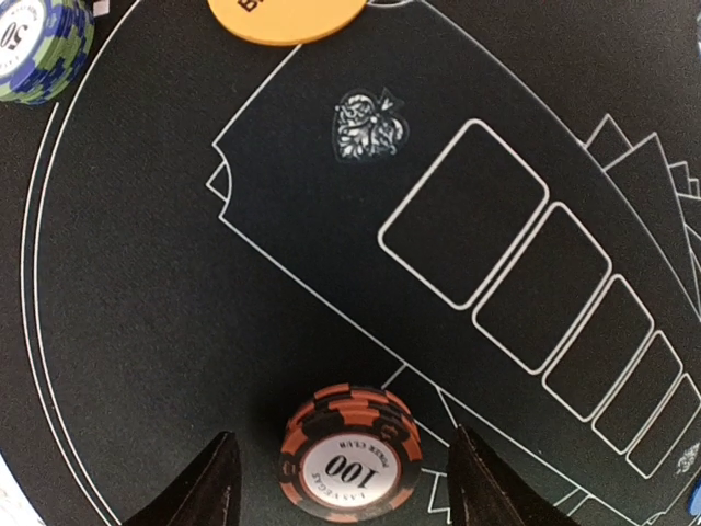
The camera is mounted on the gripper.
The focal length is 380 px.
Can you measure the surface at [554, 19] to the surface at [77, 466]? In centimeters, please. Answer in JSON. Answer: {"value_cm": 23.1}
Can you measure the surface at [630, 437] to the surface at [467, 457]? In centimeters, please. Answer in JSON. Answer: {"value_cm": 9.5}
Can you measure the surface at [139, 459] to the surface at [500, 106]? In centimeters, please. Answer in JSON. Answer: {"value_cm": 16.0}
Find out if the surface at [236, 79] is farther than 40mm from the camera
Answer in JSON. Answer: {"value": true}
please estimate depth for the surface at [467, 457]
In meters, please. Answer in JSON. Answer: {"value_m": 0.081}
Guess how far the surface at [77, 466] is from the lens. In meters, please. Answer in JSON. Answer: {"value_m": 0.103}
